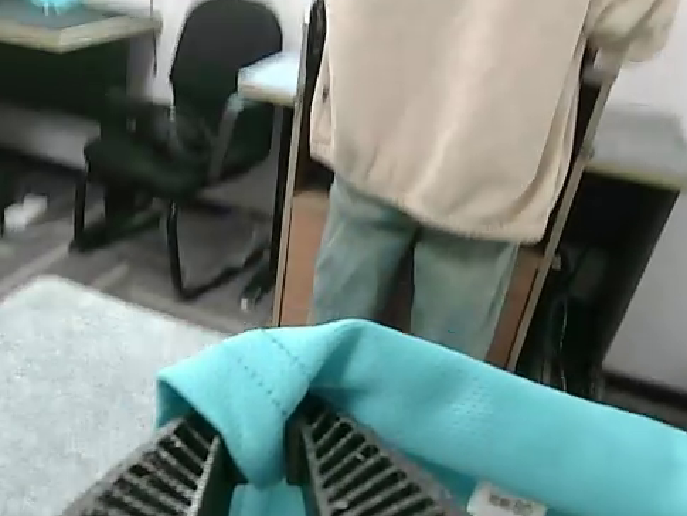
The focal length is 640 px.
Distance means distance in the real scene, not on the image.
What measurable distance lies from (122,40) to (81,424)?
1.968 metres

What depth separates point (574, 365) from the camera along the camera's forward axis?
1941 millimetres

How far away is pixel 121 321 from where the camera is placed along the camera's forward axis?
67.6cm

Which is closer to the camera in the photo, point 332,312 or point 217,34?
point 332,312

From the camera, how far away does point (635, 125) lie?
1763 mm

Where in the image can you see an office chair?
[177,118]

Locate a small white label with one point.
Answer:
(503,508)

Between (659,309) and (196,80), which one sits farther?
(196,80)

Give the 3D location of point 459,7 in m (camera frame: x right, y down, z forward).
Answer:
(0.153, -0.331, 0.886)

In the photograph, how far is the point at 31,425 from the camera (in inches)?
20.98

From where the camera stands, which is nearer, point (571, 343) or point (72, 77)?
point (571, 343)

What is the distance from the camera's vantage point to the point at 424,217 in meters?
1.013

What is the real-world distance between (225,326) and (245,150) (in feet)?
1.825

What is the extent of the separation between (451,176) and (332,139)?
0.717ft

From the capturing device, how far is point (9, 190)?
2.487 m

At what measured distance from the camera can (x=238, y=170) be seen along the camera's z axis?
6.569 ft

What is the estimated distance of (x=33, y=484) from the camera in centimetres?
48.3

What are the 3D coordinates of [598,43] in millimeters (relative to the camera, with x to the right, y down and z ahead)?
(353, -298, 943)

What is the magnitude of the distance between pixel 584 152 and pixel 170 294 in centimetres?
143.9
